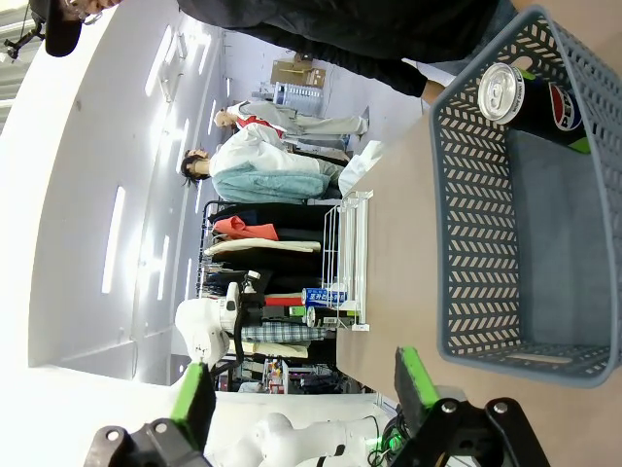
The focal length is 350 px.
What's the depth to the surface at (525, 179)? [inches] 16.3 inches
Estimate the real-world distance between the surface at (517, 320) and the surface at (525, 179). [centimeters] 19.0 centimeters
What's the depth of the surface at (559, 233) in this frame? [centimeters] 34.4 centimeters
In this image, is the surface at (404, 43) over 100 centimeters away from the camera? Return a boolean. false
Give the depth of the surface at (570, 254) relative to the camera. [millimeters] 324 millimeters
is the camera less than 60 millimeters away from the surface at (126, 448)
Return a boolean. false
